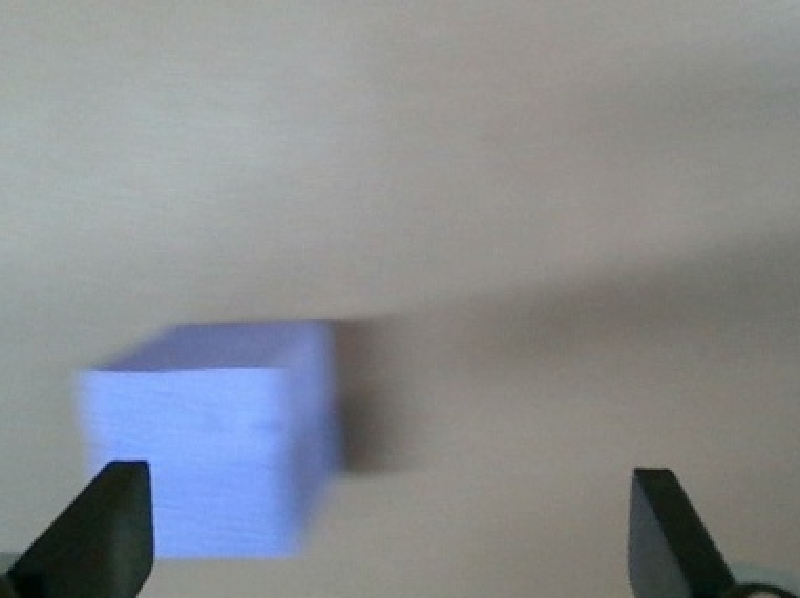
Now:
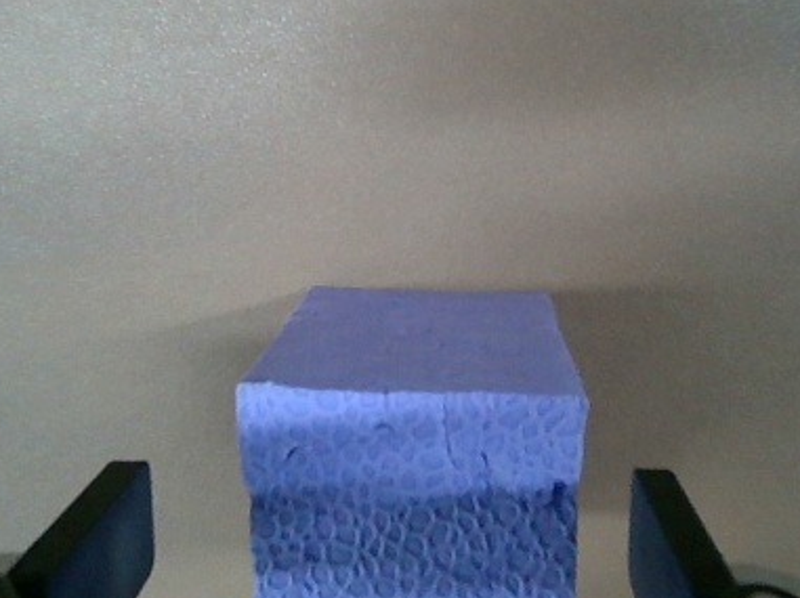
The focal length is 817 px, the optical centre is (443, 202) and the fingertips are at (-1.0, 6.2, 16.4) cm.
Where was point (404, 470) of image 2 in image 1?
[178, 420]
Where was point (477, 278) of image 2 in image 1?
[277, 312]
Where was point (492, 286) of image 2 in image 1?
[294, 318]
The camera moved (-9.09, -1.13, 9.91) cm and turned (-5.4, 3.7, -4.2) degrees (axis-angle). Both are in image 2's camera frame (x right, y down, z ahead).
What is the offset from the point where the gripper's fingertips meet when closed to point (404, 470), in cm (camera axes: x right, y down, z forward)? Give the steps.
In image 1: (178, 420)
Lens distortion: small
Corrected for the turn = (178, 420) rotated by (5.4, -3.7, 4.2) degrees = (112, 322)
Shift in x = 112 - 404 = -292 px
Pixels from centre = 112 - 443 = -331 px
Depth = (focal length · move right - pixels from centre · move ahead) / shift = (817 · (-9.09) - (-331) · 9.91) / (-292) = (-7426.53 - (-3280.21)) / (-292) = -4146.32 / (-292) = 14.2 cm
Right of the camera = (x - centre x) · depth / focal length = (404 - 443) · 14.2 / 817 = -0.7 cm
Down from the camera = (y - centre y) · depth / focal length = (470 - 202) · 14.2 / 817 = 4.7 cm
Offset = (right, down, depth) - fingertips = (-0.7, 4.7, 14.2) - (-1.0, 6.2, 16.4) = (0.3, -1.5, -2.2) cm
Between the fingers? maybe
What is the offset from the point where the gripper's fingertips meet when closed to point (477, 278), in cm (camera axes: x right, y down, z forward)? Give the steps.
In image 1: (277, 312)
Lens distortion: small
Corrected for the turn = (277, 312) rotated by (5.4, -3.7, 4.2) degrees = (218, 221)
Shift in x = 218 - 477 = -259 px
Pixels from centre = 218 - 443 = -225 px
Depth = (focal length · move right - pixels from centre · move ahead) / shift = (817 · (-9.09) - (-225) · 9.91) / (-259) = (-7426.53 - (-2229.75)) / (-259) = -5196.78 / (-259) = 20.1 cm
Right of the camera = (x - centre x) · depth / focal length = (477 - 443) · 20.1 / 817 = 0.8 cm
Down from the camera = (y - centre y) · depth / focal length = (278 - 202) · 20.1 / 817 = 1.9 cm
Offset = (right, down, depth) - fingertips = (0.8, 1.9, 20.1) - (-1.0, 6.2, 16.4) = (1.8, -4.3, 3.7) cm
Between the fingers? no
